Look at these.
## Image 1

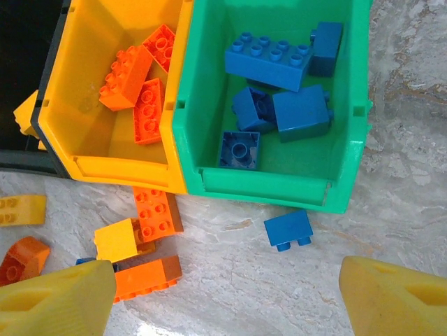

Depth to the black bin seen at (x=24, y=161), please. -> approximately 27.3 cm
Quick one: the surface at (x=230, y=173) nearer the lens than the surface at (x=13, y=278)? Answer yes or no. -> yes
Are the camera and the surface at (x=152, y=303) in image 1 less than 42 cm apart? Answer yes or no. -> yes
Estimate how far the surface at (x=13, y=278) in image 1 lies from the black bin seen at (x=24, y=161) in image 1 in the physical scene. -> approximately 11.9 cm
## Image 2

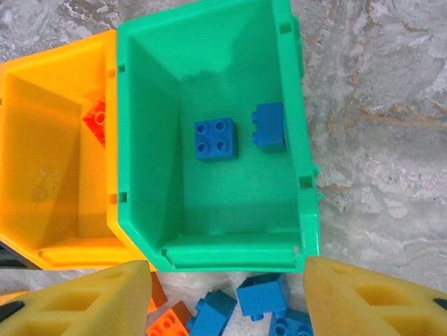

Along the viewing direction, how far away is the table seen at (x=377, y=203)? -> approximately 19.9 cm
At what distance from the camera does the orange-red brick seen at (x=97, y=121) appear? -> approximately 25.9 cm
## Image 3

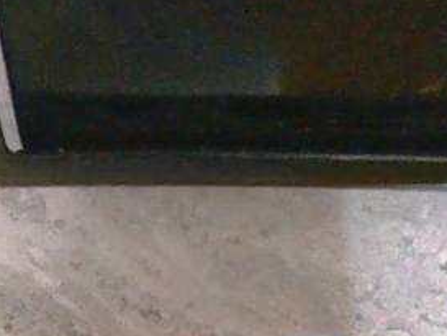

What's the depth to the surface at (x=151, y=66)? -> approximately 5.0 cm
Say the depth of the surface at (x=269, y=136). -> approximately 5.8 cm
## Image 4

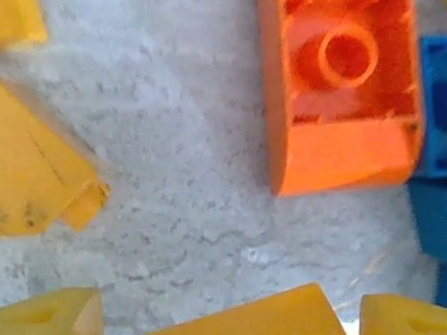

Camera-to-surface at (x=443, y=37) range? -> approximately 13.2 cm
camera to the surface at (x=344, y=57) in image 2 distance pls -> approximately 21.9 cm
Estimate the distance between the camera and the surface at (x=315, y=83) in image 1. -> approximately 24.1 cm
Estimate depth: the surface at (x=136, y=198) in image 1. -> approximately 24.8 cm
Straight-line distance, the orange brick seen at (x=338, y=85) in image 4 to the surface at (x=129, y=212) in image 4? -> approximately 5.9 cm
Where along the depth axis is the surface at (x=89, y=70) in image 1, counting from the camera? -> approximately 25.5 cm
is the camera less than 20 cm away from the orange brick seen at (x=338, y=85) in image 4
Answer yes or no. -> yes
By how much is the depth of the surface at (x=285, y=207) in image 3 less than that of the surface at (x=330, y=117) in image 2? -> 12.3 cm
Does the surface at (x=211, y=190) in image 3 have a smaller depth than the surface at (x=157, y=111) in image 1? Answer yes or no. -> yes
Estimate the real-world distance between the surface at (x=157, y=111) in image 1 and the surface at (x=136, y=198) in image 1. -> approximately 8.8 cm
